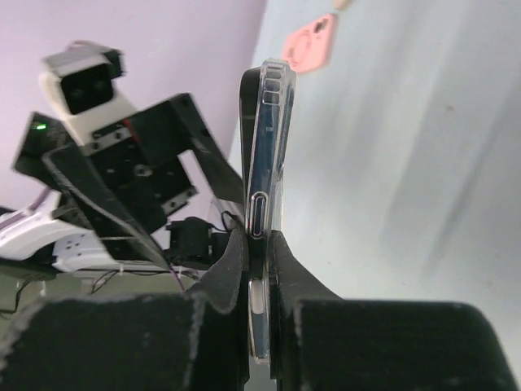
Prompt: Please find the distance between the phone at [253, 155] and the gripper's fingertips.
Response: roughly 4.2 cm

